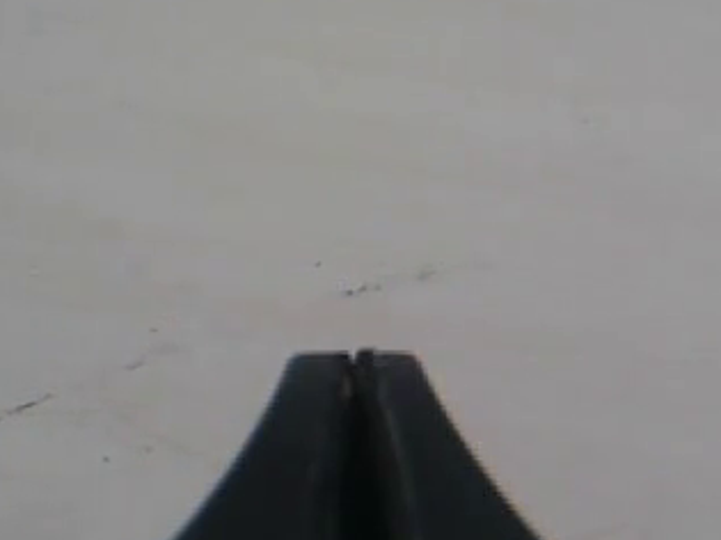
distance camera to the point at (566, 257) (millimetres)	406
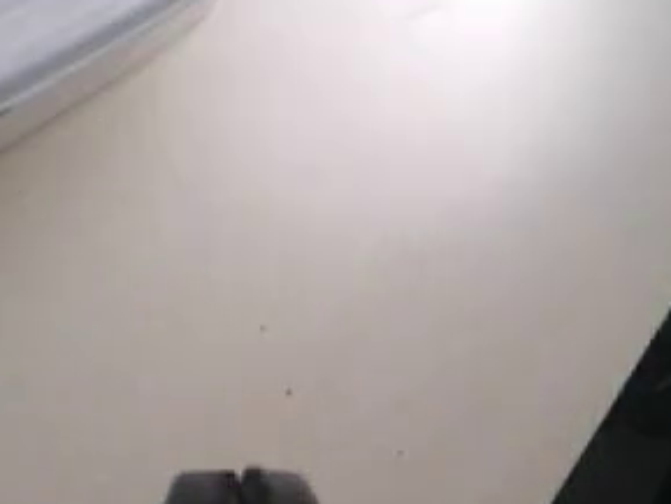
distance camera to the point at (616, 289) (millimetres)	402
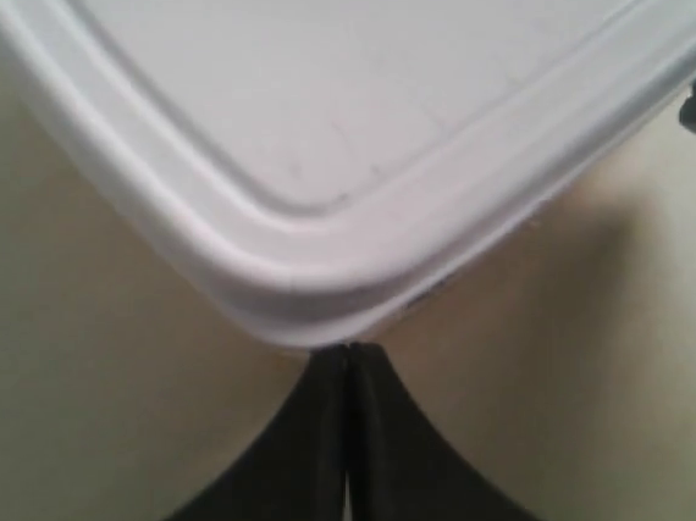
distance camera to the point at (564, 228) (millimetres)	160
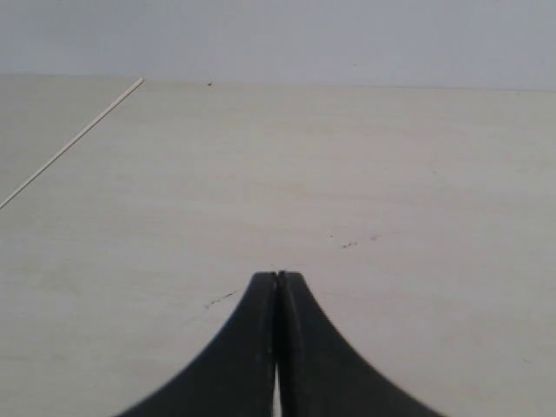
distance camera to the point at (362, 142) (millimetres)	513
